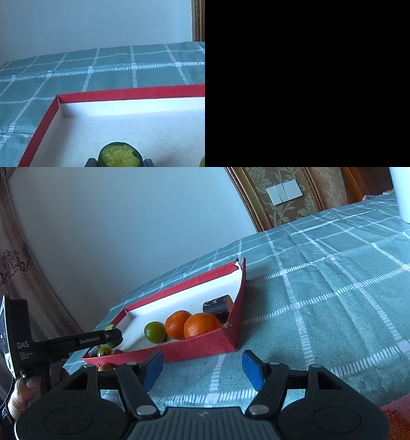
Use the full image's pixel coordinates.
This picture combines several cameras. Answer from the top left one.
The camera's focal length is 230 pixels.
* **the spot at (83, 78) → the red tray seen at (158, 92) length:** 18.9 cm
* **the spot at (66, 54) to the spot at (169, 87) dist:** 38.1 cm
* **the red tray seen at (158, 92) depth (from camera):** 28.9 cm
